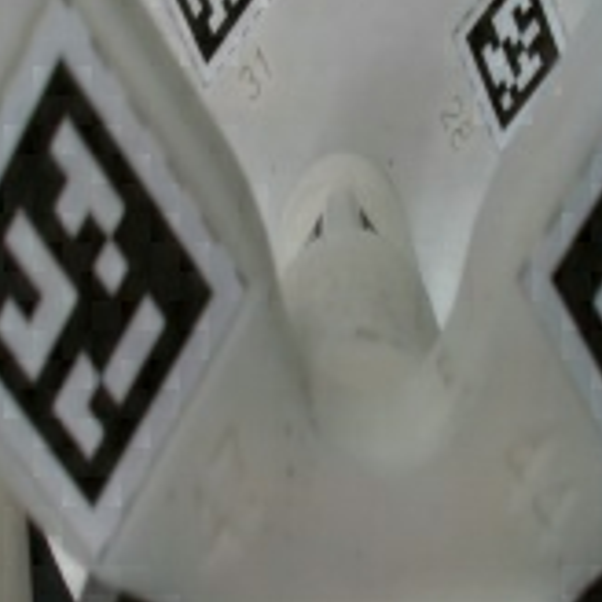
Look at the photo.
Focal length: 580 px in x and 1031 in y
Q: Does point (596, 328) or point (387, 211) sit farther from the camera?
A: point (387, 211)
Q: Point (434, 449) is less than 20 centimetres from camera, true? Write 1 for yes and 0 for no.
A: 1
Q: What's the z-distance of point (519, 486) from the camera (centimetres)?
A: 6.6
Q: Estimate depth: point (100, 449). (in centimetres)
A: 6.5
